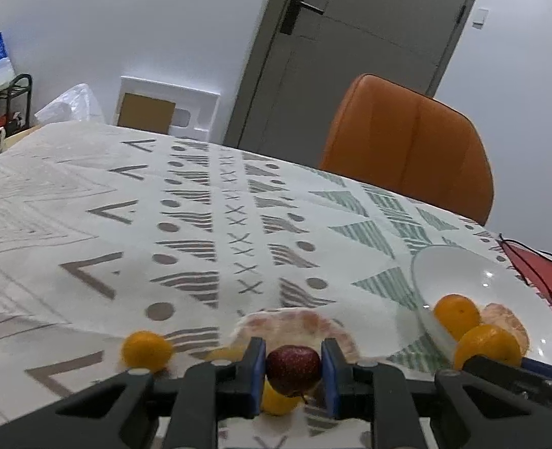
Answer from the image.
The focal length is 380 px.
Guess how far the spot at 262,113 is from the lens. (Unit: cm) 166.5 cm
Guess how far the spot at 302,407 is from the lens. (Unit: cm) 20.2 cm
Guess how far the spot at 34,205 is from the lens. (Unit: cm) 27.6 cm
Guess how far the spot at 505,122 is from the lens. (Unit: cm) 117.8 cm
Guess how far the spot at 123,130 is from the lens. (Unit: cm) 47.3 cm
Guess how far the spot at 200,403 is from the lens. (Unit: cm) 7.7 cm
